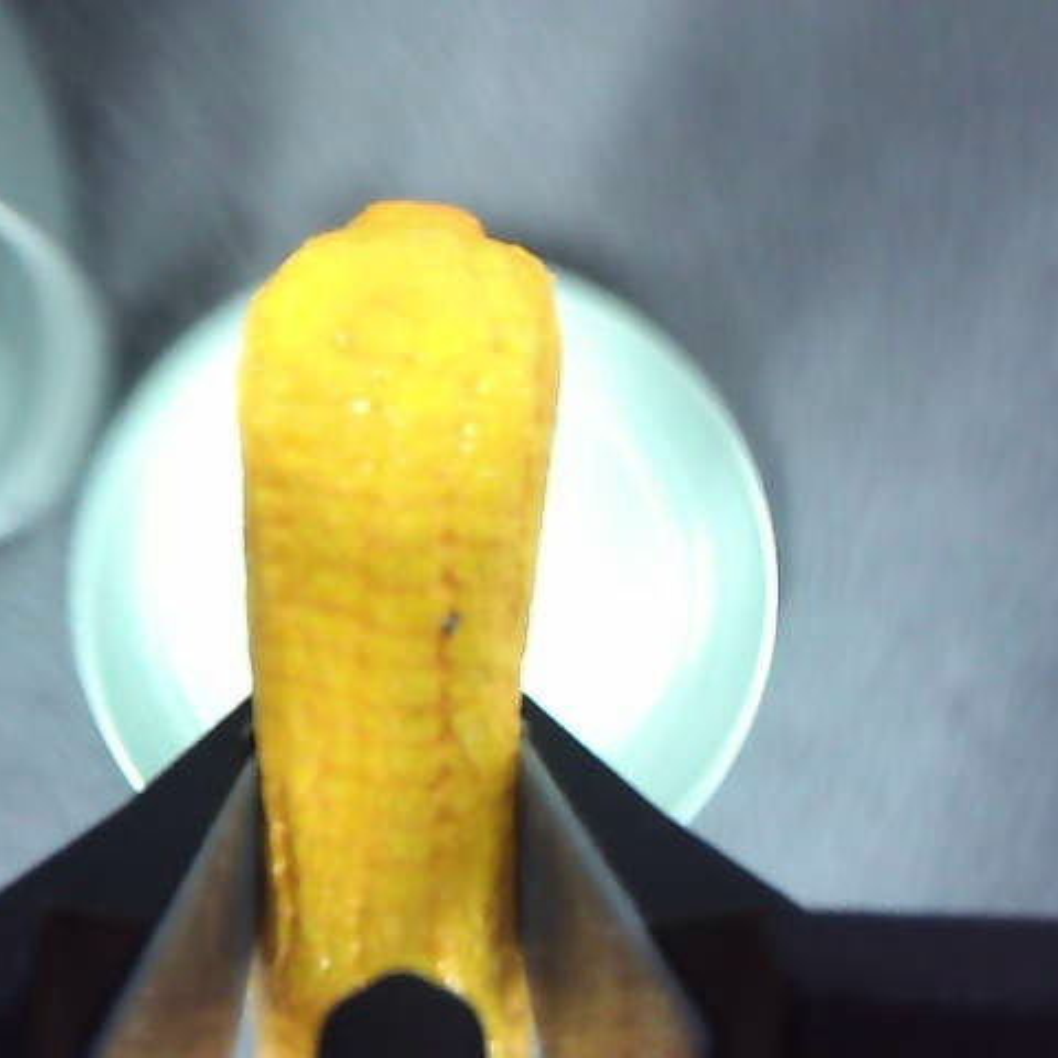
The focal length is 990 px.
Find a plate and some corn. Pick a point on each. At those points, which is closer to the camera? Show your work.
Plate: at (651, 633), depth: about 30.8 cm
Corn: at (402, 347), depth: about 9.2 cm
Depths: 9.2 < 30.8
Answer: corn
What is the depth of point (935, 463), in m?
0.308
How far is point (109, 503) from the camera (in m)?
0.279
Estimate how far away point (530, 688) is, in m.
0.312
